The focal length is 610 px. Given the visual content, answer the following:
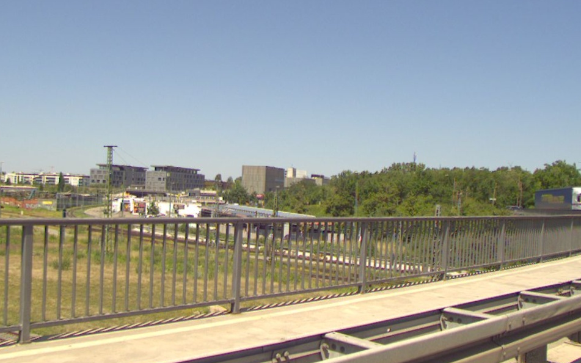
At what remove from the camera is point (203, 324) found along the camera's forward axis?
41386 millimetres

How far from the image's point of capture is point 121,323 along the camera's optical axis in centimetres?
3999

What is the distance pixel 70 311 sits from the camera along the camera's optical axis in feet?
138

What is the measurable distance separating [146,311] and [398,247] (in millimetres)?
38651

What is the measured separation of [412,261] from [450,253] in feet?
4.25

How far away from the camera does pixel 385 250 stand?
8.65m

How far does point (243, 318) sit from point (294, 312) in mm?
4965

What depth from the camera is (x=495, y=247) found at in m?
11.5

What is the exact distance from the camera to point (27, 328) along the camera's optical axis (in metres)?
37.7

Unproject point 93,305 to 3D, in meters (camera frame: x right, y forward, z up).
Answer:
(-15.35, 45.47, -9.29)

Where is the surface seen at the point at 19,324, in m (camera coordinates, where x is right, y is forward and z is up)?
(-18.03, 38.20, -9.17)

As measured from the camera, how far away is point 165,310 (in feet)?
149

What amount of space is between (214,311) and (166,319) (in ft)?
13.2

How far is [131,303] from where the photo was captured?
47.5 meters

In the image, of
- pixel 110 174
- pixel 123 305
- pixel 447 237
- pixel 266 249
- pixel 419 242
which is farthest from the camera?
pixel 110 174

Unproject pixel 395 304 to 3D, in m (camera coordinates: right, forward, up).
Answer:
(1.24, 7.45, -1.42)

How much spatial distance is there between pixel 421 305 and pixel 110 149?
7113cm

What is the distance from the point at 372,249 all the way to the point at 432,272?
1.74 meters

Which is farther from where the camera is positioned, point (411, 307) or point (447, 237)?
point (447, 237)

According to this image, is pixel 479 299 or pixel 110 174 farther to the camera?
pixel 110 174

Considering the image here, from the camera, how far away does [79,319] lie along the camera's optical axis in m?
40.2

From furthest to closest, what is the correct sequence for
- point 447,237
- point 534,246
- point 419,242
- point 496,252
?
1. point 534,246
2. point 496,252
3. point 447,237
4. point 419,242
